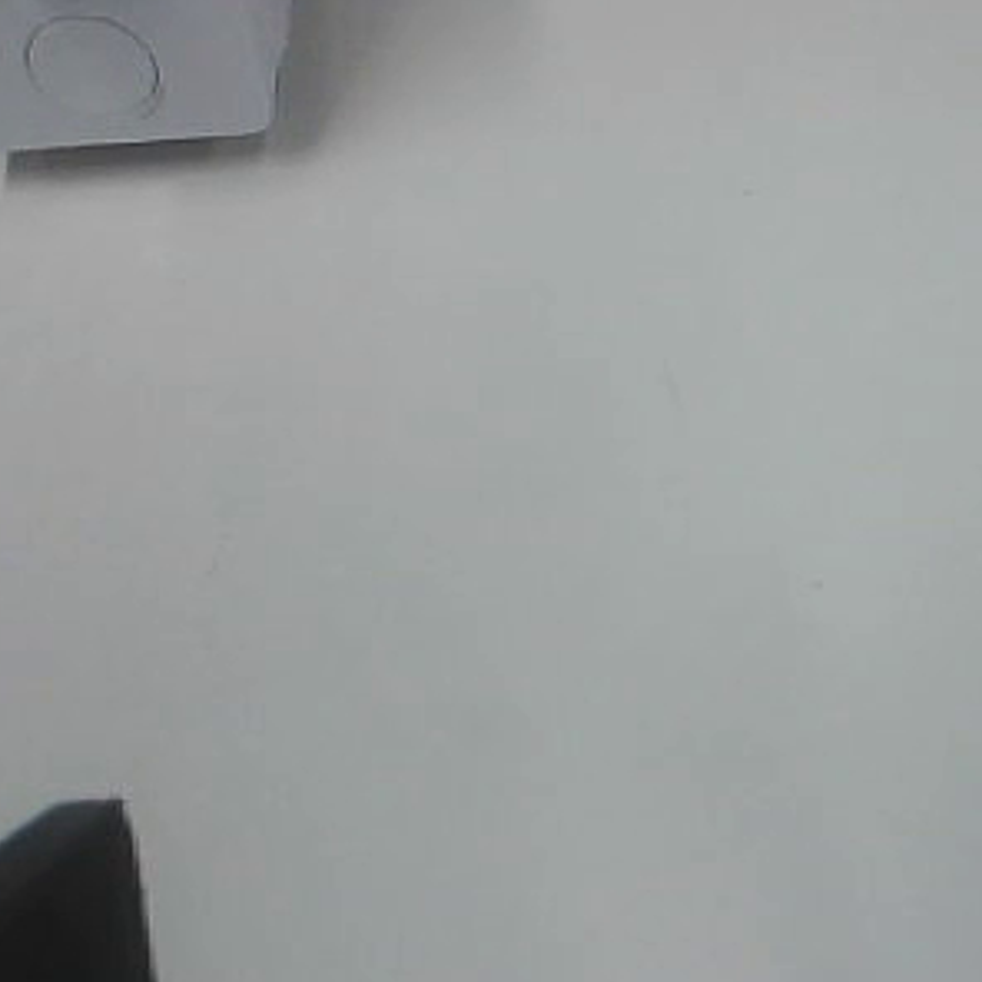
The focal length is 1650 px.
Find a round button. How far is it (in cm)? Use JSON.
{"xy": [87, 61], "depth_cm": 47.9}
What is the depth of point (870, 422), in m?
0.455
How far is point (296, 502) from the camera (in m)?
0.438
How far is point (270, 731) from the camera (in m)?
0.395
